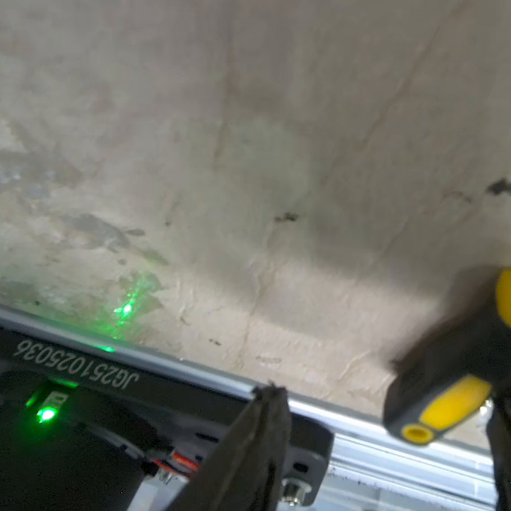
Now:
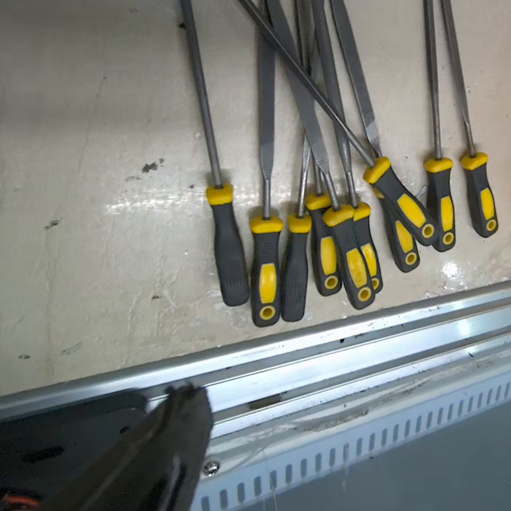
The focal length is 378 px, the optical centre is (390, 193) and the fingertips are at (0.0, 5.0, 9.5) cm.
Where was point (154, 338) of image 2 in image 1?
[369, 395]
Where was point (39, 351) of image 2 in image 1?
[231, 344]
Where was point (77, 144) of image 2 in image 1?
[378, 95]
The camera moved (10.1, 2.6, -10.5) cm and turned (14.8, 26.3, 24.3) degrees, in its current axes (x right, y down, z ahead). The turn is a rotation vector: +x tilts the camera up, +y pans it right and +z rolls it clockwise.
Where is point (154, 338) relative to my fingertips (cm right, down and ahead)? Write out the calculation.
Same point in image 1: (369, 395)
Lens distortion: small
Without the rotation = (369, 395) rotated by (-14.8, -26.3, -24.3) degrees = (302, 601)
Shift in y = 601 − 338 = 263 px
Pixels from centre = 601 − 193 = 408 px
Depth = (focal length × move down − pixels from centre × move ahead) / shift = (378 × 2.6 − 408 × (-10.5)) / 263 = (982.8 − (-4284)) / 263 = 5266.8 / 263 = 20.0 cm
Right of the camera ≈ -12.5 cm
Down from the camera ≈ 7.2 cm
From the fingertips = (right, down, depth) − fingertips = (-12.5, 7.2, 20.0) − (0.0, 5.0, 9.5) = (-12.5, 2.2, 10.5) cm
Between the fingers? no
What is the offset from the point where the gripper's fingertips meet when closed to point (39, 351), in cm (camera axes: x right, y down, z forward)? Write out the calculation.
Same point in image 1: (231, 344)
Lens distortion: small
Without the rotation = (231, 344) rotated by (-14.8, -26.3, -24.3) degrees = (58, 707)
Shift in y = 707 − 351 = 356 px
Pixels from centre = 707 − 193 = 514 px
Depth = (focal length × move down − pixels from centre × move ahead) / shift = (378 × 2.6 − 514 × (-10.5)) / 356 = (982.8 − (-5397)) / 356 = 6379.8 / 356 = 17.9 cm
Right of the camera ≈ -16.7 cm
Down from the camera ≈ 7.1 cm
From the fingertips = (right, down, depth) − fingertips = (-16.7, 7.1, 17.9) − (0.0, 5.0, 9.5) = (-16.7, 2.1, 8.4) cm
Between the fingers? no
